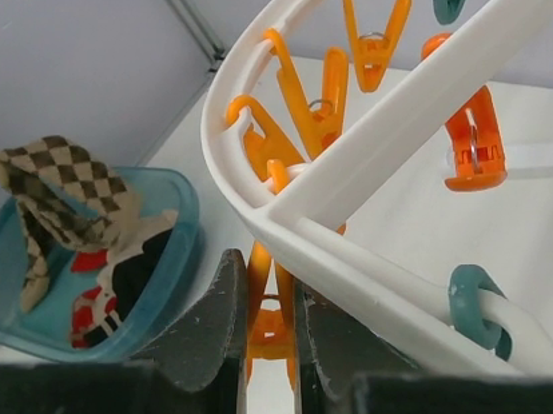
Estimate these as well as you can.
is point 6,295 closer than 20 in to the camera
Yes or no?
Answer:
No.
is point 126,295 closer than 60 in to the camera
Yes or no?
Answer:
Yes.
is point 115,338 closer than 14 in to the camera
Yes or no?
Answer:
No.
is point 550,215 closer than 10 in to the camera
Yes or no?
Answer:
No.
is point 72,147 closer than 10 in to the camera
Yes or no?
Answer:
No.
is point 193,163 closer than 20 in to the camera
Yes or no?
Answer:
No.
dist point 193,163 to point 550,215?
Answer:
Roughly 19.0 in.
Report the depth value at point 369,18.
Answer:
Roughly 26.2 in.
